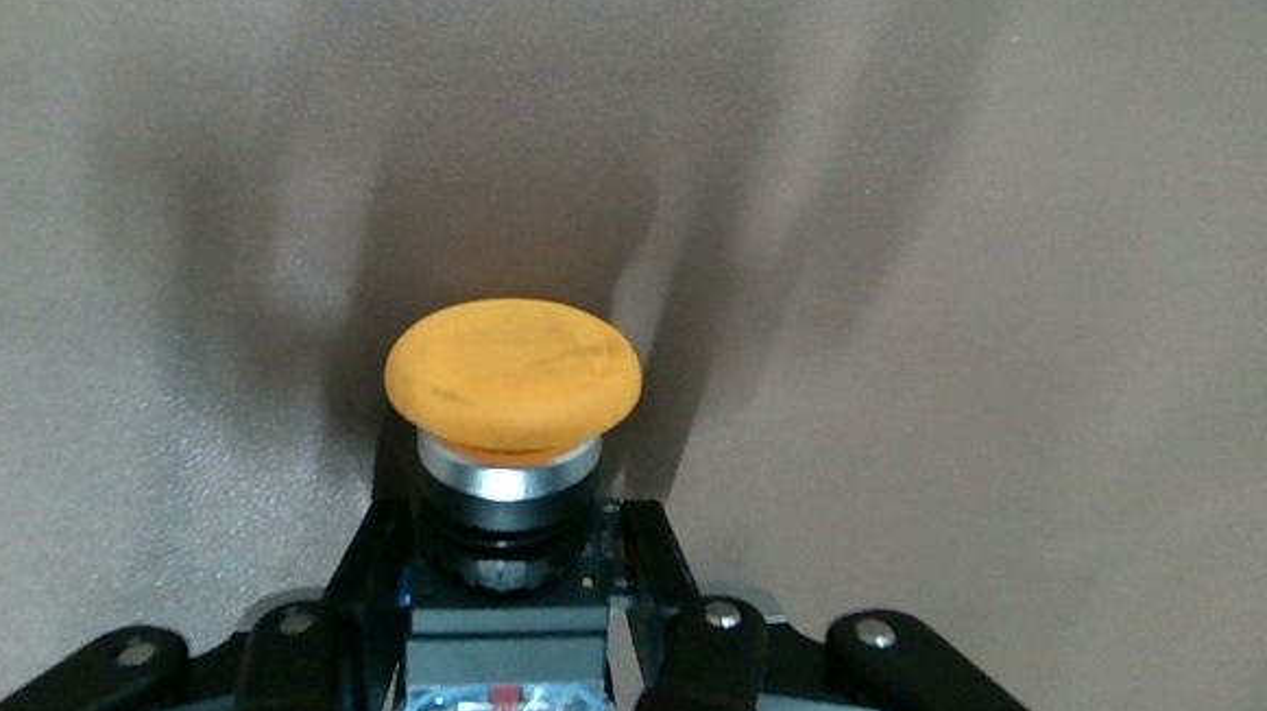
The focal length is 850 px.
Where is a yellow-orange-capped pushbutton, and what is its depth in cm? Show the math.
Location: (513, 382)
Edges: (387, 382), (640, 382)
Size in the image = 640 - 387 = 253 px
Real size ≈ 3.8 cm
Depth = focal length * real size / size in the image = 850 * 3.8 / 253 = 12.8 cm
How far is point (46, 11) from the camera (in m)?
0.119
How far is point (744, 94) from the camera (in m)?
0.142
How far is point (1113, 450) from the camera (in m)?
0.184
